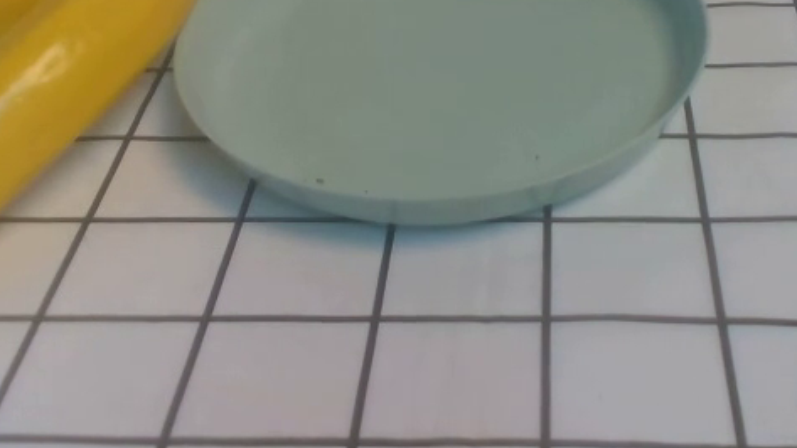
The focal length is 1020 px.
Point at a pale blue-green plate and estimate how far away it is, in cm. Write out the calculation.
Pixel: (442, 53)
Edge pixels: (172, 61), (703, 61)
Apparent size = 703 − 172 = 531 px
Actual size ≈ 18.9 cm
Distance from the camera = focal length × actual size ÷ apparent size = 1020 × 18.9 ÷ 531 = 36.3 cm
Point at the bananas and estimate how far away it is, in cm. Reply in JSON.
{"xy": [56, 19], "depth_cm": 33.7}
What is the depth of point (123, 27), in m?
0.353
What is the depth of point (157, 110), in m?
0.381
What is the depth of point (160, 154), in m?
0.362
